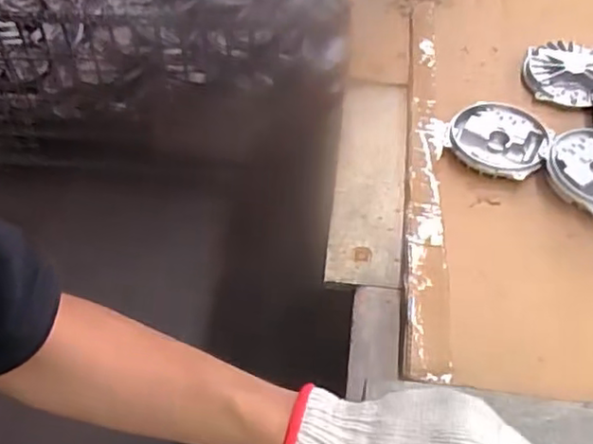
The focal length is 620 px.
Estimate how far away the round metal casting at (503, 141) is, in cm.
70.2
